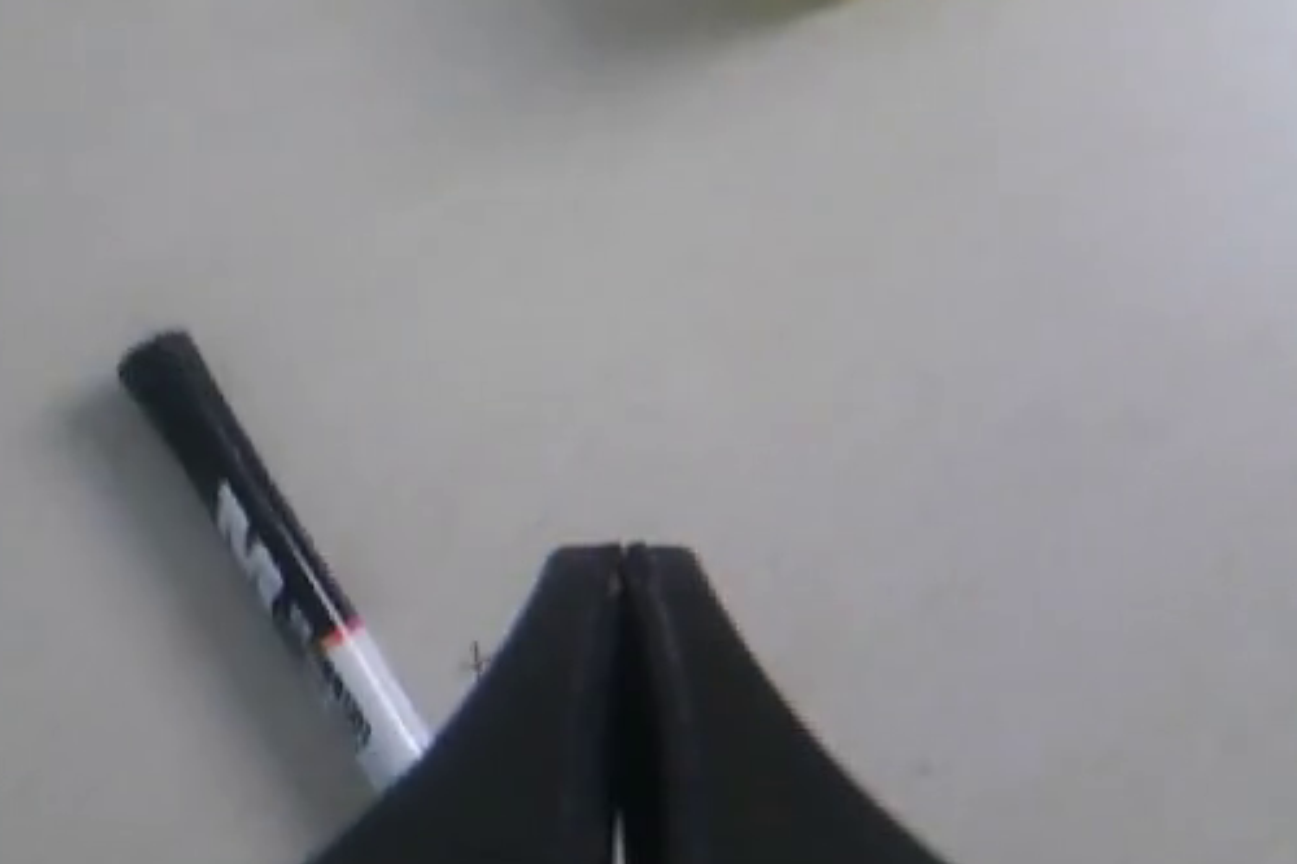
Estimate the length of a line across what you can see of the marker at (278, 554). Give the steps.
Real span ~ 1.5 cm
Edge pixels: (246, 575), (308, 537)
Apparent span = sqrt((308 - 246)**2 + (575 - 537)**2) = 73 px
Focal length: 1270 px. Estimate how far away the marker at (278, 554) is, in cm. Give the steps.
Distance = focal length * real span / apparent span = 1270 * 1.5 / 73 = 26.1 cm
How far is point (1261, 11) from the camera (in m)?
0.343
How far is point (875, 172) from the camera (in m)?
0.320
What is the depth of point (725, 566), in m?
0.294
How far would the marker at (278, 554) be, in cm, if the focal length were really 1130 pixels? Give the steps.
Distance = focal length * real span / apparent span = 1130 * 1.5 / 73 = 23.2 cm
